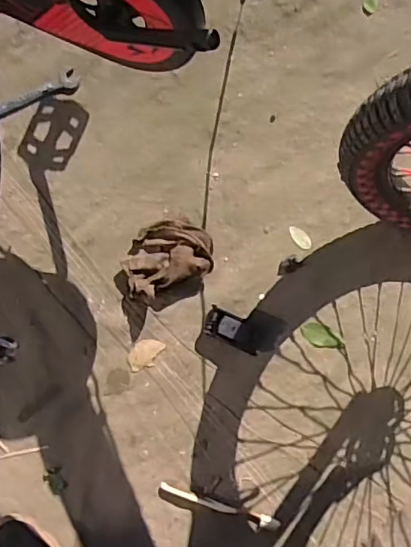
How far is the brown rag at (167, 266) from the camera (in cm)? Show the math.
Edge pixels: (121, 262), (214, 262)
Physical size ~ 12.5 cm
Apparent size = 214 - 121 = 93 px
Focal length ~ 550 px
Depth = focal length * physical size / apparent size = 550 * 12.5 / 93 = 73.9 cm
